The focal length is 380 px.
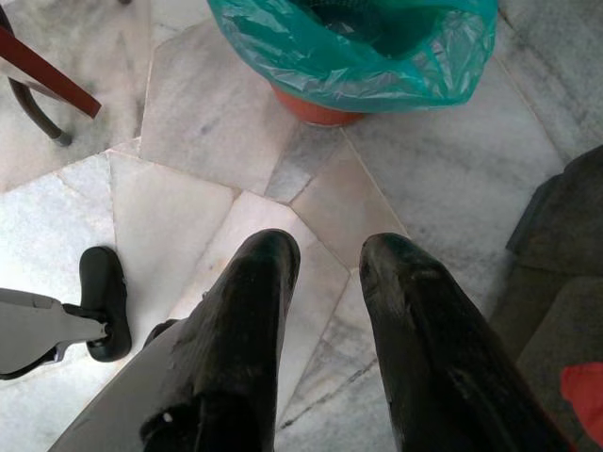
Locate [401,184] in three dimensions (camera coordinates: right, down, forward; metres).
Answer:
(0.167, -0.062, 0.639)

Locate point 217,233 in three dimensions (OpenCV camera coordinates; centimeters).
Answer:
(-14.4, 2.1, 63.6)

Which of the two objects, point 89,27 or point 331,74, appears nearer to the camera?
point 331,74

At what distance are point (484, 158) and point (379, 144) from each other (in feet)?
0.594

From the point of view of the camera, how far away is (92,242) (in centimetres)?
63.5

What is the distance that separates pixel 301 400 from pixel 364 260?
60.1cm

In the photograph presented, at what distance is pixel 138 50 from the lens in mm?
639

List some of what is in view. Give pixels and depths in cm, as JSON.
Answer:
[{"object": "floor", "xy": [236, 113], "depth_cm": 64.0}]

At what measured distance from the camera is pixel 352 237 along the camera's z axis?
0.638 metres

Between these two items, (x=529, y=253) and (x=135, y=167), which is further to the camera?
(x=135, y=167)

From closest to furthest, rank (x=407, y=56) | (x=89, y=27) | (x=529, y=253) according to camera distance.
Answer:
(x=407, y=56) < (x=529, y=253) < (x=89, y=27)

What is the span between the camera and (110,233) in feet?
2.084

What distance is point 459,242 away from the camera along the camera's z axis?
63.5 cm

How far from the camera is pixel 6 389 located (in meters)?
0.620

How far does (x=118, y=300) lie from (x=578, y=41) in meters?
0.881

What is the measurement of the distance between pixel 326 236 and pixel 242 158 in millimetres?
194

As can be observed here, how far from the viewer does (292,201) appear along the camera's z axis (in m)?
0.639

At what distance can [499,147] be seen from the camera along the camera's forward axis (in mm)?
640
